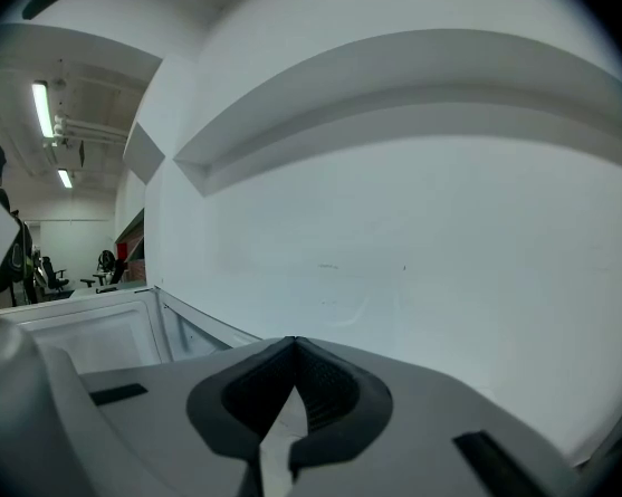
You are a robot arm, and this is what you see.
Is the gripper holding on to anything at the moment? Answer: No, its dark fingertips don't appear to be gripping any object.
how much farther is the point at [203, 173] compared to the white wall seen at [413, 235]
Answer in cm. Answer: The distance from the camera to the point at [203, 173] exceeds that to the white wall seen at [413, 235] by 33.0 cm.
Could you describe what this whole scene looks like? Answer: A grey gripper with dark fingertips points toward a large, mostly bare pale wall with a recessed ledge near the top. On the left, the view opens into a room with bright ceiling lights, exposed pipes and some dark office chairs. A white panelled surface sits in the lower left.
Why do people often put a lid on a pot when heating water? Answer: A lid traps heat and steam, so the water boils sooner and uses less energy.
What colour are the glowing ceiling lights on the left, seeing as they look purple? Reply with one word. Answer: White
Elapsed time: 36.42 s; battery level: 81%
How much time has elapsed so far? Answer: 36.42 s
